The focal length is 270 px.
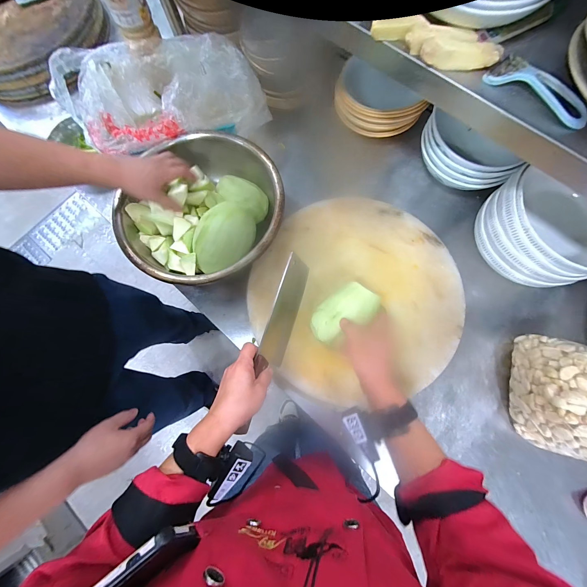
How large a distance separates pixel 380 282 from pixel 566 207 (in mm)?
383

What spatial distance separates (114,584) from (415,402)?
0.536m

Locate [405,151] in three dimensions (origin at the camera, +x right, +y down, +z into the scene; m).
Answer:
(0.299, -0.380, 0.703)

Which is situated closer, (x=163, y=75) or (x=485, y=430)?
(x=485, y=430)

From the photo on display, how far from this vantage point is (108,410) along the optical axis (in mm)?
585

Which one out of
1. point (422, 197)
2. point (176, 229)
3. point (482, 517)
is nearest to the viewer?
point (482, 517)

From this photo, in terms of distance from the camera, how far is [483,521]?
11.18 inches

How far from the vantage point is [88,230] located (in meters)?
1.655

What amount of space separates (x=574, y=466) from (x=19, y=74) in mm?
1645

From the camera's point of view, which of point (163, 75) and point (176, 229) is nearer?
point (176, 229)

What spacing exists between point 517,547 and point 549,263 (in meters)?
0.437

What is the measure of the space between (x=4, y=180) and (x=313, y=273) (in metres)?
0.536

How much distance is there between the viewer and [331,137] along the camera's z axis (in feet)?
2.444

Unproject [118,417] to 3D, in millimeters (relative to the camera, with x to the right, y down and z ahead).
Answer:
(-325, 230, 501)

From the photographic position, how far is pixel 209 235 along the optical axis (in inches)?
20.43

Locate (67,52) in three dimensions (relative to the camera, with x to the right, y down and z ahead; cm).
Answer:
(-52.5, -56.3, 61.8)

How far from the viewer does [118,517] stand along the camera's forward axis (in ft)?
0.996

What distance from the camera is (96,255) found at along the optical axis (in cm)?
163.7

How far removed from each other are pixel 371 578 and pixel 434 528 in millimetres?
135

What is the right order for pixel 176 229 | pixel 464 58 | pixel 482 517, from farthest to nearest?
pixel 176 229 → pixel 464 58 → pixel 482 517

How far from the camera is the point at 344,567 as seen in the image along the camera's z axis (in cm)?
21.8

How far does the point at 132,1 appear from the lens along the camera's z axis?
57.0 centimetres
